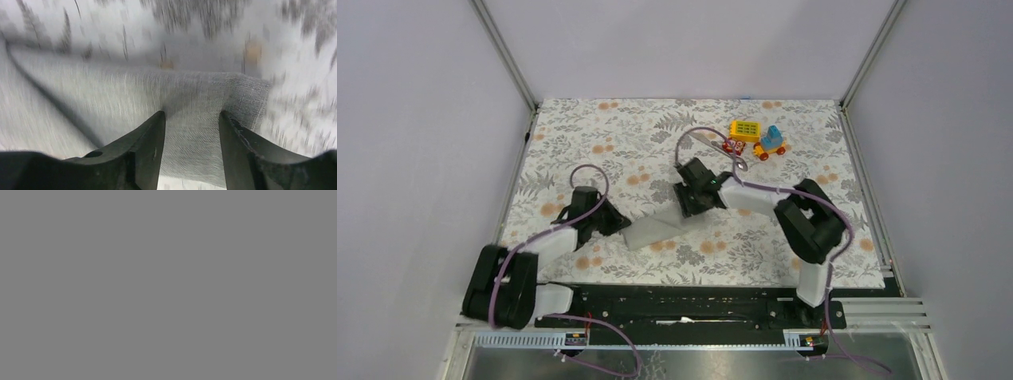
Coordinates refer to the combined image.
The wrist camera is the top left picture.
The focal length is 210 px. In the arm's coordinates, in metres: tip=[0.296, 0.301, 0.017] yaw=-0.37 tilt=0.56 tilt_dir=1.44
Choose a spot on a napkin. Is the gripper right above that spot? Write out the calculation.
Napkin: pixel (106, 97)
Where the gripper would land: (191, 115)
Gap right in the image ≈ -0.062 m
Gap up in the image ≈ 0.011 m
Image right, in the arm's axes = (cos(yaw), sin(yaw)) = (cos(-0.37), sin(-0.37)) = (0.932, -0.362)
Image up, in the arm's axes = (-sin(yaw), cos(yaw)) = (0.362, 0.932)
Move = gap right × image right + gap up × image up = -0.062 × (0.932, -0.362) + 0.011 × (0.362, 0.932) = (-0.054, 0.033) m
Goal = tip + move = (0.296, 0.301) + (-0.054, 0.033) = (0.242, 0.334) m
Length of the move = √((-0.054)² + 0.033²) = 0.063 m
Lined up (within 0.02 m)? 0.063 ≥ 0.02, so no
